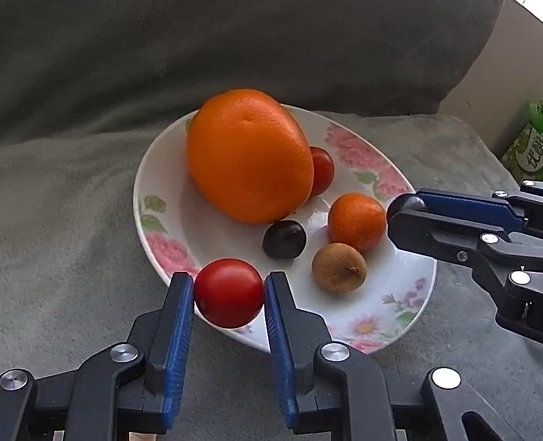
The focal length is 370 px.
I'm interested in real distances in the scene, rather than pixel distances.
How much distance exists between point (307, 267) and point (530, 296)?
13.4 centimetres

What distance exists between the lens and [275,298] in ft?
0.36

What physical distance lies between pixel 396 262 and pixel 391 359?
0.192ft

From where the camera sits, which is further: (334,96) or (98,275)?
(334,96)

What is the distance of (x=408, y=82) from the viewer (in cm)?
36.8

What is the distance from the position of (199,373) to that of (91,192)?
12.1cm

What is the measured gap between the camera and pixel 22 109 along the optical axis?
20.9 cm

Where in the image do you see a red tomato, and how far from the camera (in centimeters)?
(229, 292), 11.9 centimeters

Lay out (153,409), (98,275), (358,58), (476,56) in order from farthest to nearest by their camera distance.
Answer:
(476,56) > (358,58) > (98,275) > (153,409)

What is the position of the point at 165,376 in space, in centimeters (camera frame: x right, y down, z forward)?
(-2.3, 3.6, 7.5)

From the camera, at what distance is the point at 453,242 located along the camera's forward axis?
0.453 feet

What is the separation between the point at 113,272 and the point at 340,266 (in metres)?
0.12

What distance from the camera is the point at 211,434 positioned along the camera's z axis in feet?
0.47

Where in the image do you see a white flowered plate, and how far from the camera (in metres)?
[171,255], 0.165 metres

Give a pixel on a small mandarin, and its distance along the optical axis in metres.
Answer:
[356,220], 0.208 metres

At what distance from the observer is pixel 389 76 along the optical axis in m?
0.35

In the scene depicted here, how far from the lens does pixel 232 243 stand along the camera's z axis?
205mm

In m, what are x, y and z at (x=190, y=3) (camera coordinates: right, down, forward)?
(-0.052, -0.145, 0.211)

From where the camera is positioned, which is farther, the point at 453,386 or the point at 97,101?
the point at 97,101

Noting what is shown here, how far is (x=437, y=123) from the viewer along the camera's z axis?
0.39 metres

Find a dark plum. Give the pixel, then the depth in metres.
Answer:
(285, 240), 0.199 metres

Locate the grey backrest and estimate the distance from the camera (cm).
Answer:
(117, 1), 18.7 cm

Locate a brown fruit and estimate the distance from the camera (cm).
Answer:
(340,267), 19.1 cm
